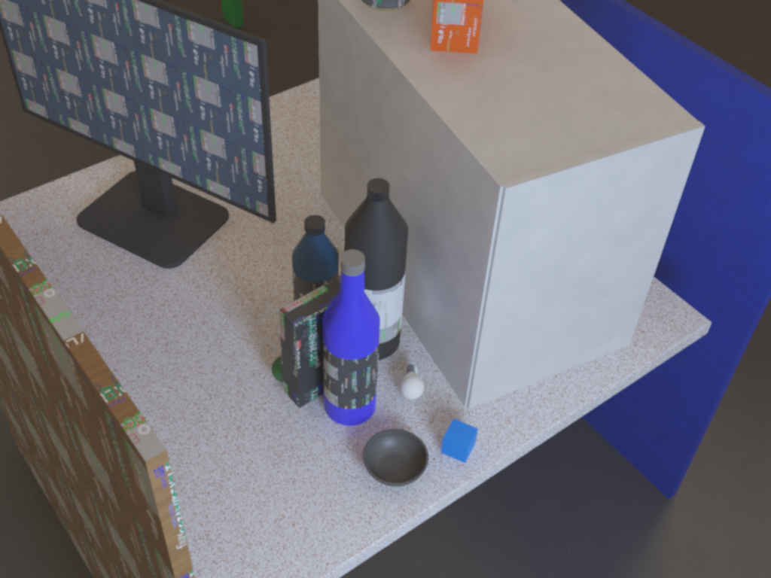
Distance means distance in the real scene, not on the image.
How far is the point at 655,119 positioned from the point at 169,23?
2.170 feet

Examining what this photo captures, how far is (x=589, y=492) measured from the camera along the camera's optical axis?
2083 millimetres

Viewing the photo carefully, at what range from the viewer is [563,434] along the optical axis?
2184 millimetres

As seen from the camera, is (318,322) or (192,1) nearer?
(318,322)

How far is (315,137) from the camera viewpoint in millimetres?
1840

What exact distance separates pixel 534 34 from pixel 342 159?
15.23 inches

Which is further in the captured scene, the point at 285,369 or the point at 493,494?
the point at 493,494

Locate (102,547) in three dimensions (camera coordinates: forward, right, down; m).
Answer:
(1.475, -0.430, 0.393)

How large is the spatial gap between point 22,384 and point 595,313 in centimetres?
84.1

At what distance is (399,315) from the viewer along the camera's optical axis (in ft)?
4.696

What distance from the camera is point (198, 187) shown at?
153.3 cm

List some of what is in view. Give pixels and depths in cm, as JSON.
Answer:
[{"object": "monitor", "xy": [151, 113], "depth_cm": 147.5}, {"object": "bulb", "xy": [412, 383], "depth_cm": 140.1}]

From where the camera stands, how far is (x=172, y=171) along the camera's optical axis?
154.2 centimetres

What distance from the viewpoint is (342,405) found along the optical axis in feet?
4.442

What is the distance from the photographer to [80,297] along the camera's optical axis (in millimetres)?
1537

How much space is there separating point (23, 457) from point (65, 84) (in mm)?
918

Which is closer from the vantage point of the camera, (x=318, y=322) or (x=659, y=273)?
(x=318, y=322)

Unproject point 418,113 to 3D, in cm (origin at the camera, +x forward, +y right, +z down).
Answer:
(125.3, 4.2, -22.7)
